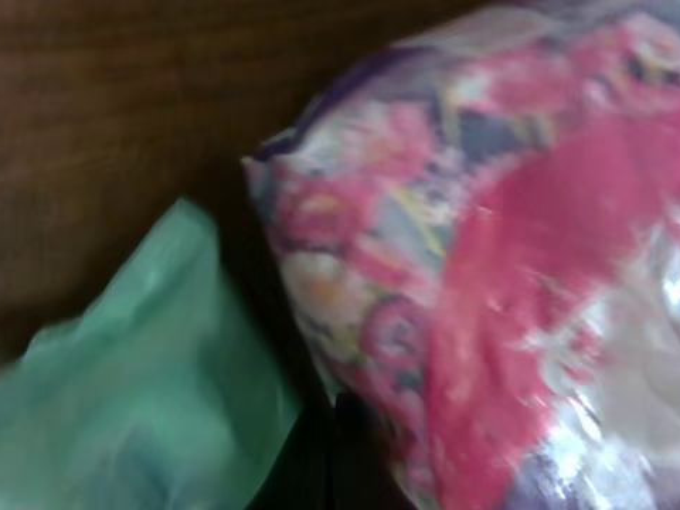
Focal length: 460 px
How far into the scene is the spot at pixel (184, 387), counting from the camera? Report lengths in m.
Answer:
About 0.113 meters.
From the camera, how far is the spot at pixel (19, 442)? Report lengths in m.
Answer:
About 0.108 meters.
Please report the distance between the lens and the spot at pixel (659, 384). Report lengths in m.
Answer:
About 0.093 meters.
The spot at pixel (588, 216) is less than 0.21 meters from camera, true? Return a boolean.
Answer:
True
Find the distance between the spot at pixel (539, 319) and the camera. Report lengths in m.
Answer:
About 0.092 meters.
